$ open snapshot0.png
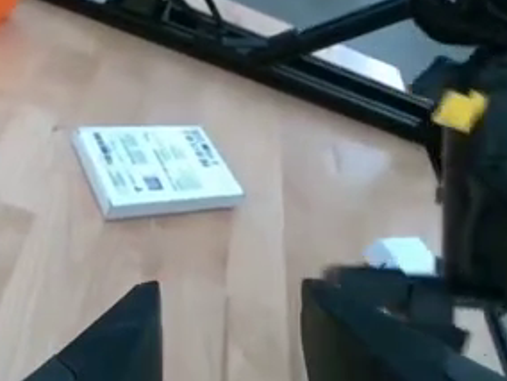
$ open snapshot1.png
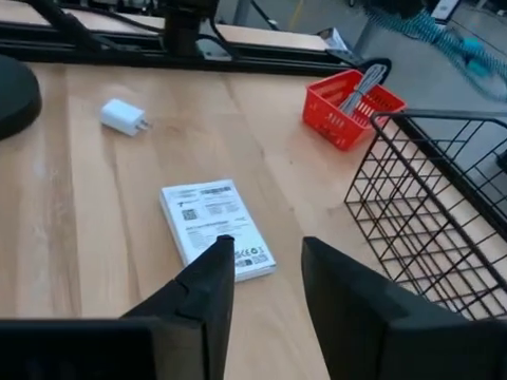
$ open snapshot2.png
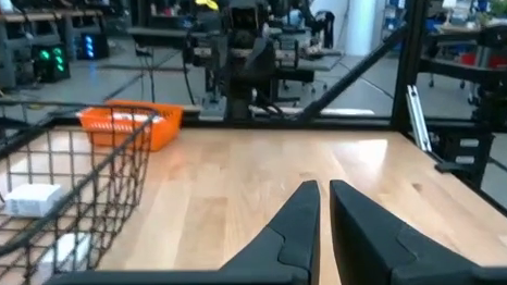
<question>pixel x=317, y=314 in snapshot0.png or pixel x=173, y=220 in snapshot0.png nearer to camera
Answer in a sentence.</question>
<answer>Of the two, pixel x=317, y=314 in snapshot0.png and pixel x=173, y=220 in snapshot0.png, the one nearest the camera is pixel x=317, y=314 in snapshot0.png.</answer>
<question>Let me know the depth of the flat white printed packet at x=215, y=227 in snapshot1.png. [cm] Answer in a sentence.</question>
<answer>Measured from the camera, the flat white printed packet at x=215, y=227 in snapshot1.png is 34.1cm away.</answer>
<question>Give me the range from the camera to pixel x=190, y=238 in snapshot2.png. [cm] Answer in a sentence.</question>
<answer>The camera's distance to pixel x=190, y=238 in snapshot2.png comes out to 39.0cm.</answer>
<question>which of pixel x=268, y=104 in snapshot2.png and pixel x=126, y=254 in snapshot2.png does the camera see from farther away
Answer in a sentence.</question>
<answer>Of pixel x=268, y=104 in snapshot2.png and pixel x=126, y=254 in snapshot2.png, the more remote from the camera is pixel x=268, y=104 in snapshot2.png.</answer>
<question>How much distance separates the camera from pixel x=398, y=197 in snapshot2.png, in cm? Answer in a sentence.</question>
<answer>Measured from the camera, pixel x=398, y=197 in snapshot2.png is 47.9cm away.</answer>
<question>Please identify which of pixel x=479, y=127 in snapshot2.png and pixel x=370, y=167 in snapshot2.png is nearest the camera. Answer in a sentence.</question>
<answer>Out of pixel x=479, y=127 in snapshot2.png and pixel x=370, y=167 in snapshot2.png, closest to the camera is pixel x=370, y=167 in snapshot2.png.</answer>
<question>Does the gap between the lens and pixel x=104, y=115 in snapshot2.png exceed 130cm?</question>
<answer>Nope.</answer>
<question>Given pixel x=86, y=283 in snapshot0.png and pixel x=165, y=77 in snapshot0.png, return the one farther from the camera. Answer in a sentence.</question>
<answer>Out of pixel x=86, y=283 in snapshot0.png and pixel x=165, y=77 in snapshot0.png, the one further from the camera is pixel x=165, y=77 in snapshot0.png.</answer>
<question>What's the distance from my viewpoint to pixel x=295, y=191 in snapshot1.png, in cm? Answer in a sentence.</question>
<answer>Relative to the camera, pixel x=295, y=191 in snapshot1.png sits at a depth of 44.0cm.</answer>
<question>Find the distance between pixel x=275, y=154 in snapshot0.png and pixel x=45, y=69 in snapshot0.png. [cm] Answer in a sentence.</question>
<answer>The straight-line distance between pixel x=275, y=154 in snapshot0.png and pixel x=45, y=69 in snapshot0.png is 21.8cm.</answer>
